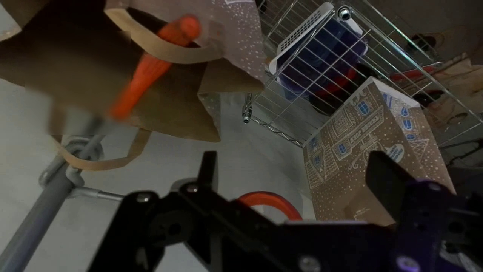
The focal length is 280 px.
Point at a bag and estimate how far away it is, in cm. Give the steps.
Pixel: (378, 122)
Edge pixels: (310, 186), (428, 126)
Size in the image = sqrt((428 - 310)^2 + (186 - 126)^2) = 132 px
Real size ≈ 33.5 cm
Distance = focal length * real size / size in the image = 280 * 33.5 / 132 = 71.1 cm
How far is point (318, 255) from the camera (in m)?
0.07
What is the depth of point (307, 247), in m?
0.07
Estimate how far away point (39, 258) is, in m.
0.47
